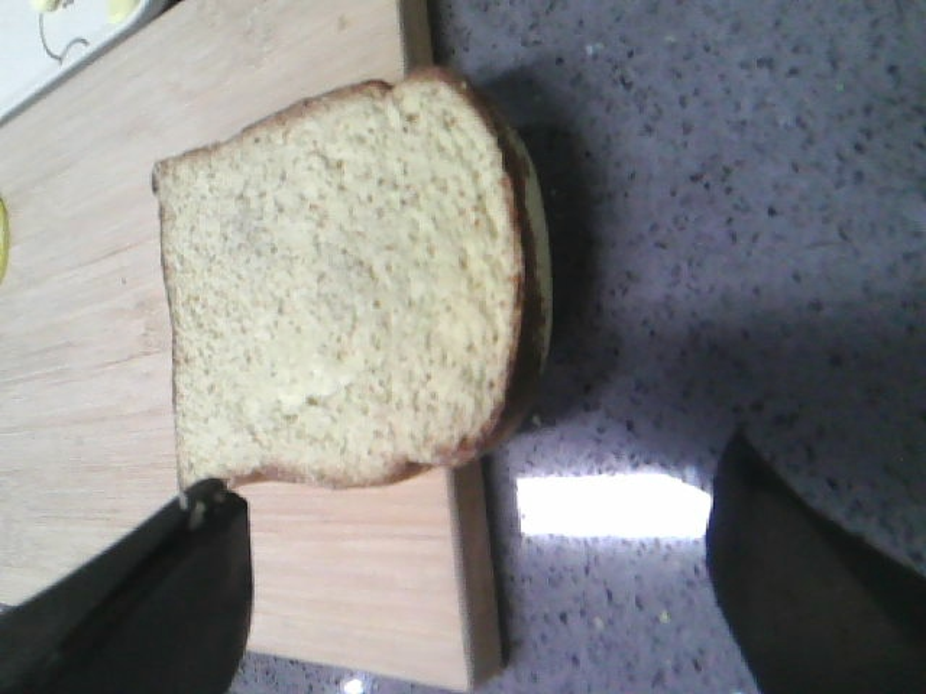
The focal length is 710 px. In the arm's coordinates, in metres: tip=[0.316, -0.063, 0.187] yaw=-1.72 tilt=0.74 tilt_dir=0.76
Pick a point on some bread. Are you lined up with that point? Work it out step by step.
Bread: at (355, 253)
Spot straight below the gripper: (664, 468)
Error right in the picture ≈ -0.073 m
Error up in the picture ≈ 0.059 m
Picture right, in the arm's axes = (cos(yaw), sin(yaw)) = (cos(-1.72), sin(-1.72)) = (-0.149, -0.989)
Picture up, in the arm's axes = (-sin(yaw), cos(yaw)) = (0.989, -0.149)
Move = error right · picture right + error up · picture up = -0.073 · (-0.149, -0.989) + 0.059 · (0.989, -0.149) = (0.069, 0.063) m
New position = tip + move = (0.316, -0.063) + (0.069, 0.063) = (0.385, 0.000) m
Length of the move = √(0.069² + 0.063²) = 0.093 m
Lined up (within 0.02 m)? 0.093 ≥ 0.02, so no
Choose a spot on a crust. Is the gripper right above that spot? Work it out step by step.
Crust: at (528, 245)
Spot straight below the gripper: (664, 468)
Error right in the picture ≈ -0.019 m
Error up in the picture ≈ 0.056 m
Picture right, in the arm's axes = (cos(yaw), sin(yaw)) = (cos(-1.72), sin(-1.72)) = (-0.149, -0.989)
Picture up, in the arm's axes = (-sin(yaw), cos(yaw)) = (0.989, -0.149)
Move = error right · picture right + error up · picture up = -0.019 · (-0.149, -0.989) + 0.056 · (0.989, -0.149) = (0.058, 0.010) m
New position = tip + move = (0.316, -0.063) + (0.058, 0.010) = (0.374, -0.053) m
Length of the move = √(0.058² + 0.010²) = 0.059 m
Lined up (within 0.02 m)? 0.059 ≥ 0.02, so no
